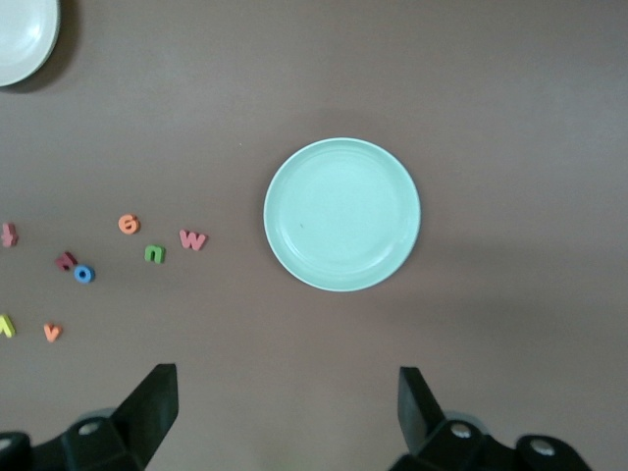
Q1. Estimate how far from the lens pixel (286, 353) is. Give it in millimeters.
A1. roughly 561 millimeters

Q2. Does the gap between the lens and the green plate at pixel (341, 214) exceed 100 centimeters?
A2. no

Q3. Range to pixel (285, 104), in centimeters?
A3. roughly 48.4 centimeters

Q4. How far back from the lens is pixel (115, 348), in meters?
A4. roughly 0.577 meters

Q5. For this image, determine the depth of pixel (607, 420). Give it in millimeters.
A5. roughly 552 millimeters

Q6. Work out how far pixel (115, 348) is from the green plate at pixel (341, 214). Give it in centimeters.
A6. roughly 40.3 centimeters

